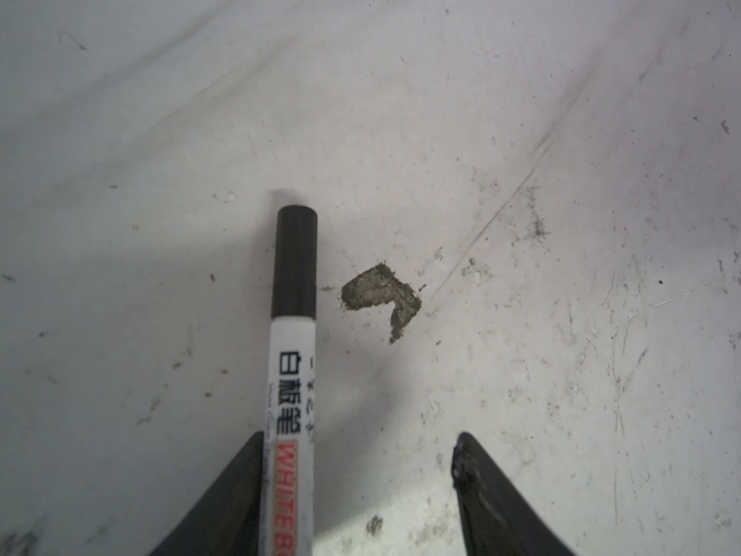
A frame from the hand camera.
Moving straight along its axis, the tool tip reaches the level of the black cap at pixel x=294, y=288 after 0.9 inches.
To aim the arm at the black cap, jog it 0.8 inches to the left and 1.6 inches up.
